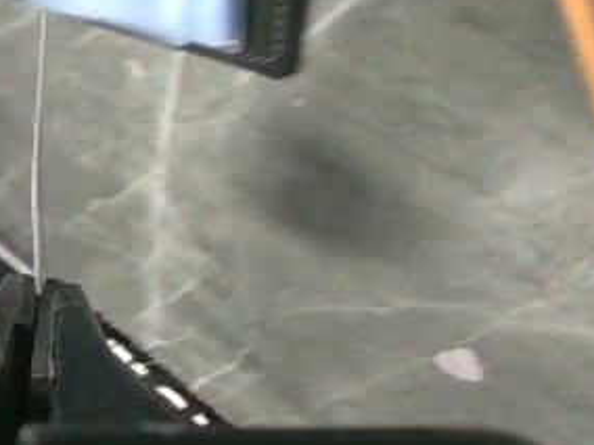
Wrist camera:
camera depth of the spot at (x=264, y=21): 195 mm
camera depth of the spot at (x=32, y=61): 245 mm
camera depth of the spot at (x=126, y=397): 90 mm
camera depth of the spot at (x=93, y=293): 281 mm
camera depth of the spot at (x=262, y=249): 234 mm
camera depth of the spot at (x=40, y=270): 291 mm
